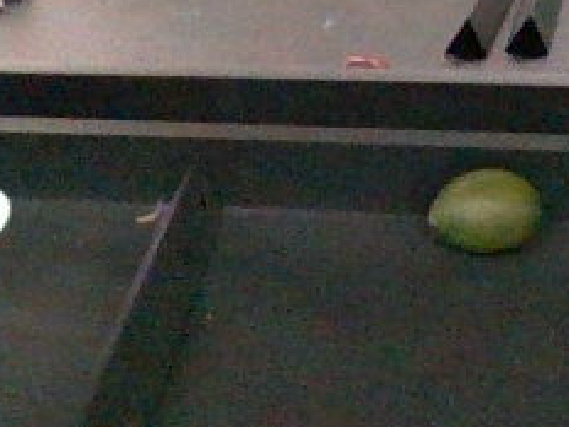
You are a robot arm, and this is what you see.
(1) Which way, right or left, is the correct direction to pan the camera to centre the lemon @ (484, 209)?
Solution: right
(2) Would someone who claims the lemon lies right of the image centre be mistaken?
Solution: no
